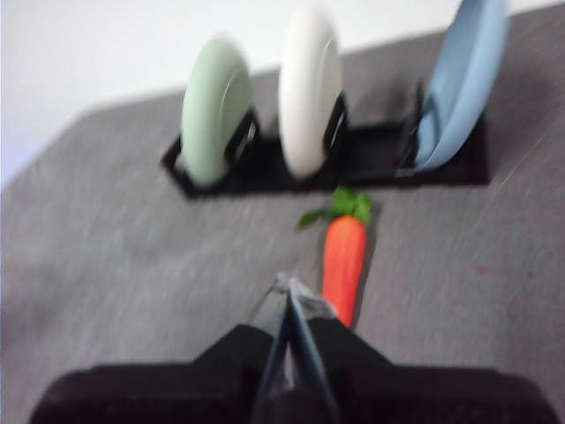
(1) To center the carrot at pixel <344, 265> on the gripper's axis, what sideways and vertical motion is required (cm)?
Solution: 5.2 centimetres right, then 11.0 centimetres down
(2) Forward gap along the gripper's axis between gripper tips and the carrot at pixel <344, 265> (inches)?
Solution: 8.4 inches
